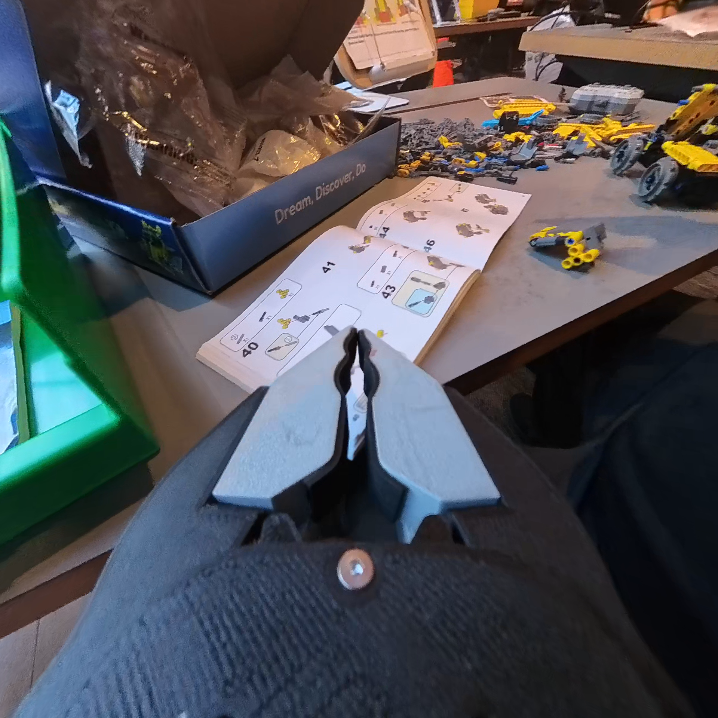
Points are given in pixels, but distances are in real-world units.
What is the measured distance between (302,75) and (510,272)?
1.150ft

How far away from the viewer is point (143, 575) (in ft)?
0.172

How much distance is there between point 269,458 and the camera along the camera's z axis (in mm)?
73

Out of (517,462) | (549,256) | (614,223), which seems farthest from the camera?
(614,223)

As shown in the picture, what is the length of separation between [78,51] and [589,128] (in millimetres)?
652

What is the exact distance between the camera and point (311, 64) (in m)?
0.368

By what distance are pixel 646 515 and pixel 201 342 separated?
29.0 cm

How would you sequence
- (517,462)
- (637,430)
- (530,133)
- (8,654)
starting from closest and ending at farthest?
1. (517,462)
2. (637,430)
3. (530,133)
4. (8,654)

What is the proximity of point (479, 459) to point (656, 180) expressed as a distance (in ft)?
1.373

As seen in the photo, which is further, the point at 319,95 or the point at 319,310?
the point at 319,95

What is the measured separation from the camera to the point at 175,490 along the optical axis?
0.066 m

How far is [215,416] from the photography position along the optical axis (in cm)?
17.2

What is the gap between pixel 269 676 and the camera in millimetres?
40

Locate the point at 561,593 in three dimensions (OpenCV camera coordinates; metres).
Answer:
(0.034, 0.039, 0.050)

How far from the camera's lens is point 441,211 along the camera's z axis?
312 mm

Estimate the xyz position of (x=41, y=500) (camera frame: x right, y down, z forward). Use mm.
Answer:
(-118, 53, 112)

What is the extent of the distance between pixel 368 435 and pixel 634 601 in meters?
0.200

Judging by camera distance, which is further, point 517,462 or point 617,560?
point 617,560

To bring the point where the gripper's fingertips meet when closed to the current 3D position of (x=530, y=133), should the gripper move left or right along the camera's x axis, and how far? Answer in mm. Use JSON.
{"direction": "right", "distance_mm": 272}

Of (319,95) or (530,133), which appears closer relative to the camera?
(319,95)

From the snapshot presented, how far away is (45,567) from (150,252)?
207mm

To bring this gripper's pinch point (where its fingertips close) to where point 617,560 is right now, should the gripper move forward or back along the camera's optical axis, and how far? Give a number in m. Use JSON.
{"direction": "forward", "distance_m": 0.025}

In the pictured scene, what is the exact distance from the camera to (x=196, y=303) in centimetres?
23.8

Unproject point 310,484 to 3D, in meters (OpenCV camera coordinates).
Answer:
(-0.011, 0.028, 0.068)

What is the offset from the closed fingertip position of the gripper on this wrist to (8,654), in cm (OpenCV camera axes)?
(-71.6, 61.9, 46.4)

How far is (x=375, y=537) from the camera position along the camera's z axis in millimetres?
134

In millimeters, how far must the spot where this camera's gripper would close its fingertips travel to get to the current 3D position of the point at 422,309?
67
